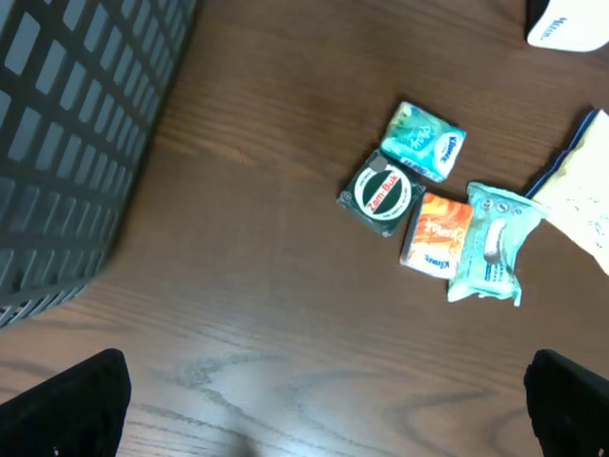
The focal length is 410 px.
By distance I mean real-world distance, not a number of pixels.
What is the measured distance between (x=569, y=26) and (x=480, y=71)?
0.307 ft

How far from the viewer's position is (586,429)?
73mm

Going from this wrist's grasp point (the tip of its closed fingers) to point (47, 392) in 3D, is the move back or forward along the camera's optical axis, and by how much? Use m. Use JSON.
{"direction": "back", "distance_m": 0.022}

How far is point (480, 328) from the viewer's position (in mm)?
417

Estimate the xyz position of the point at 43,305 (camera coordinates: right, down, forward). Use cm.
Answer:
(-18.5, 5.4, 29.9)

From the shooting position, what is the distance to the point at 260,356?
40.9 cm

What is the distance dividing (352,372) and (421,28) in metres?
0.372

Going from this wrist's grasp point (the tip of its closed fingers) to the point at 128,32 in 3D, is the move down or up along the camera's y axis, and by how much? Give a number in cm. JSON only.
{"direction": "up", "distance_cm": 16.3}

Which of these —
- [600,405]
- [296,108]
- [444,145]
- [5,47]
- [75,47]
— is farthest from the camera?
[296,108]

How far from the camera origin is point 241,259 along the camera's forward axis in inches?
16.38

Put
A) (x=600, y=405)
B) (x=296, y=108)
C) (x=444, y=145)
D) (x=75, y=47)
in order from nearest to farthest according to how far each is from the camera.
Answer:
(x=600, y=405), (x=75, y=47), (x=444, y=145), (x=296, y=108)

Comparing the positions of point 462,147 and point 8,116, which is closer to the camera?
point 8,116

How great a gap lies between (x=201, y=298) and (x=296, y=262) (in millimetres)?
100

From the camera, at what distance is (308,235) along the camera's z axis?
1.377ft

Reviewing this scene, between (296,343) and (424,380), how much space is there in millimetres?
136

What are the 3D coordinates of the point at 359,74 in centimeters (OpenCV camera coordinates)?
(5.9, -16.4, 43.5)

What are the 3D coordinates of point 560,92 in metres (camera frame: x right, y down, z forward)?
(0.283, -0.151, 0.440)

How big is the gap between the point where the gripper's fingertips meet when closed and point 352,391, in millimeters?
342

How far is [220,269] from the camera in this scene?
0.415m

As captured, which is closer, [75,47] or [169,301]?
[75,47]

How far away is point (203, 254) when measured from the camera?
0.415 meters

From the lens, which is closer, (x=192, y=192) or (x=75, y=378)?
(x=75, y=378)

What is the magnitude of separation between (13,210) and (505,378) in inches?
17.32

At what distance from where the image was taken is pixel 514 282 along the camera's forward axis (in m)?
0.400

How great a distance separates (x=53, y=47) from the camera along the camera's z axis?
20.5cm

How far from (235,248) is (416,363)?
217mm

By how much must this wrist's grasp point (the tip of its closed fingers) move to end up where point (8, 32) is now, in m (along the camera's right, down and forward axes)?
(-0.124, -0.114, 0.077)
